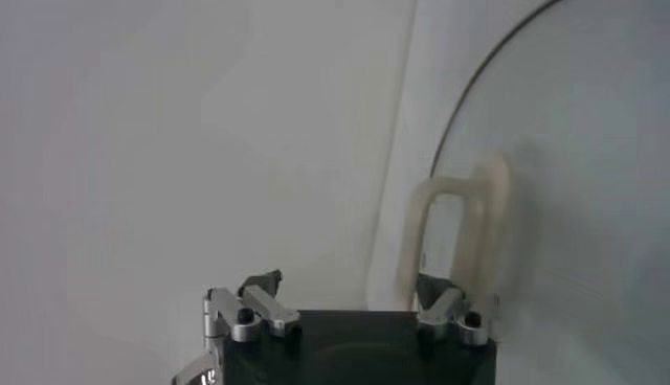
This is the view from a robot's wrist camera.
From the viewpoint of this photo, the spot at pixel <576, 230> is 15cm away.
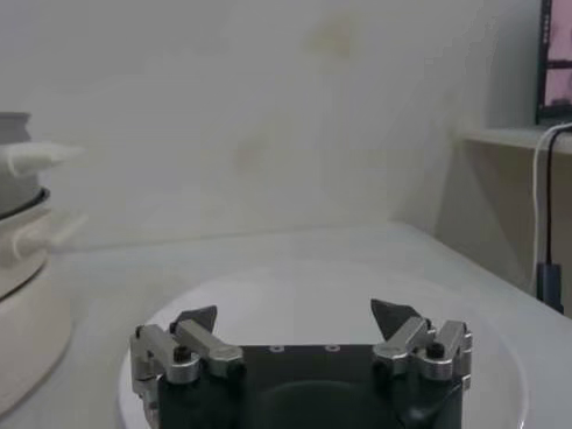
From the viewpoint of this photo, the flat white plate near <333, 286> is 45cm away.
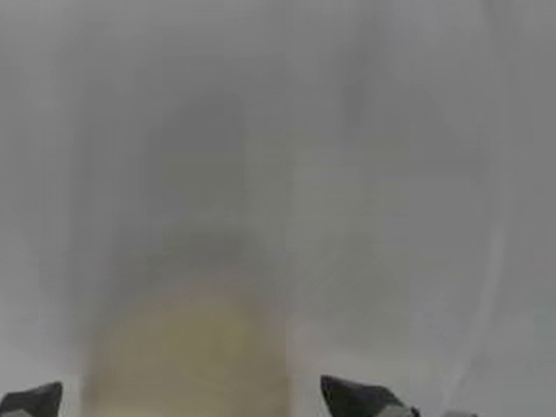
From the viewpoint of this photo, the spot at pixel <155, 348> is 24cm away.
